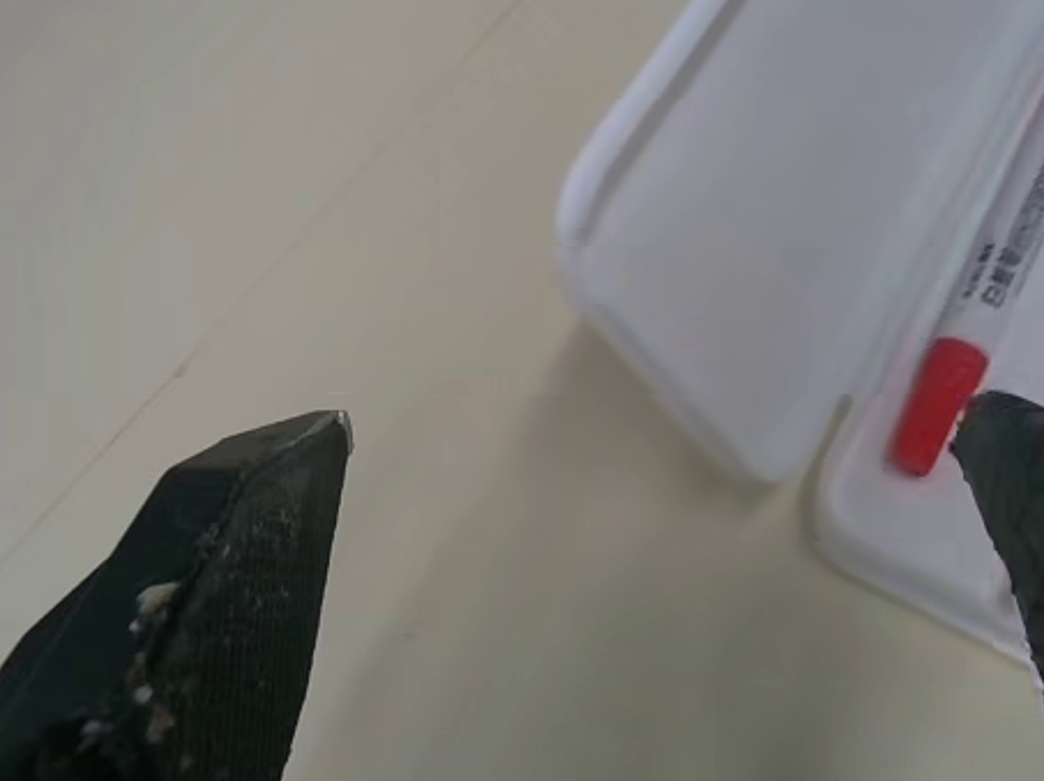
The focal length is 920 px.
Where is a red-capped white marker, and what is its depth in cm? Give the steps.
Position in the image: (1015, 229)
Opposite edges: (974, 250), (1027, 274)
Span in pixels = √((1027 − 974)² + (274 − 250)²) = 58 px
Real span ≈ 1.3 cm
Distance from the camera = focal length × real span ÷ span in pixels = 920 × 1.3 ÷ 58 = 20.6 cm
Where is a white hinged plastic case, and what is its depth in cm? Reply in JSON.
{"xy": [775, 206], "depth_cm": 18.9}
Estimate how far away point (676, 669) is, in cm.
20.2
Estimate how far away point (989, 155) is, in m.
0.232
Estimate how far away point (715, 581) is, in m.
0.209
